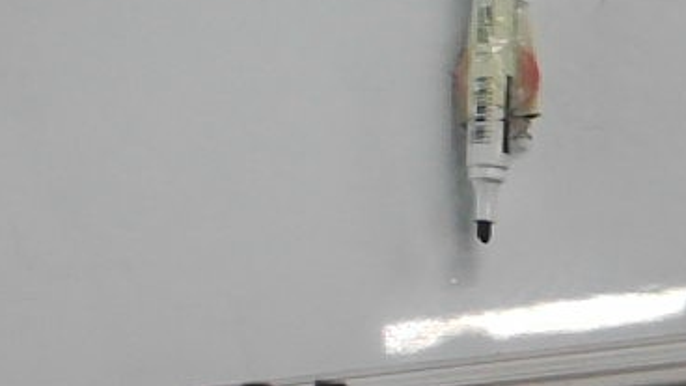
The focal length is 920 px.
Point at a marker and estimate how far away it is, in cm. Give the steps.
Pixel: (491, 49)
Edge pixels: (466, 50), (517, 51)
Apparent span = √((517 − 466)² + (51 − 50)²) = 51 px
Physical span ≈ 1.7 cm
Depth = focal length × physical span ÷ apparent span = 920 × 1.7 ÷ 51 = 30.7 cm
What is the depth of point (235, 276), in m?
0.328
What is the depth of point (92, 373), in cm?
32.2
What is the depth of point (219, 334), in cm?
32.4
